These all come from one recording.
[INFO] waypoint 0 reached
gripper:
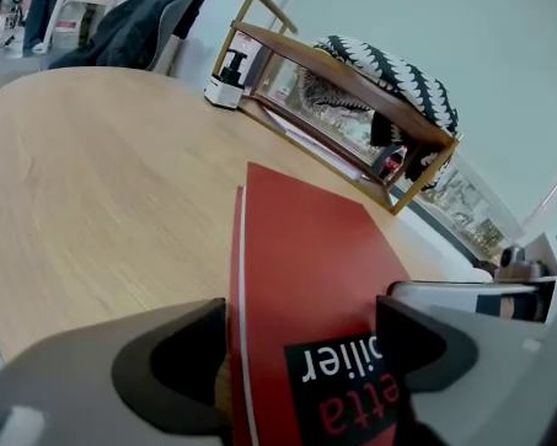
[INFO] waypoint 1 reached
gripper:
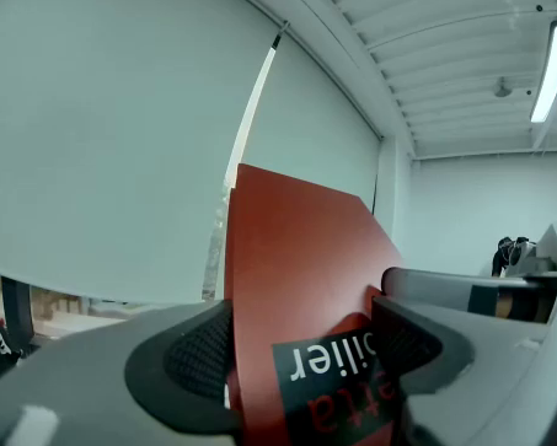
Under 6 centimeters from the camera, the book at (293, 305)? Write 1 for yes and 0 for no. 0
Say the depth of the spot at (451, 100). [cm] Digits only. 131.1
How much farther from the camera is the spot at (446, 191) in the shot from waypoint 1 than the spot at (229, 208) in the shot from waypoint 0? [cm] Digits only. 200.9
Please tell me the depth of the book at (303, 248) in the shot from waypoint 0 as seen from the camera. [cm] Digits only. 10.8
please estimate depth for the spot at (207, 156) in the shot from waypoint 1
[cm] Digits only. 77.2
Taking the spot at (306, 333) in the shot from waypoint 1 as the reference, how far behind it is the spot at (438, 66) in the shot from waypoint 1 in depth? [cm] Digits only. 94.4
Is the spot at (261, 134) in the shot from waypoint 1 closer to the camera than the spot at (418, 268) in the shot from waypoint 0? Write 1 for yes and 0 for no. 0
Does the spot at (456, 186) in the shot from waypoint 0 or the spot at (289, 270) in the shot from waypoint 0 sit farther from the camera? spot at (456, 186) in the shot from waypoint 0
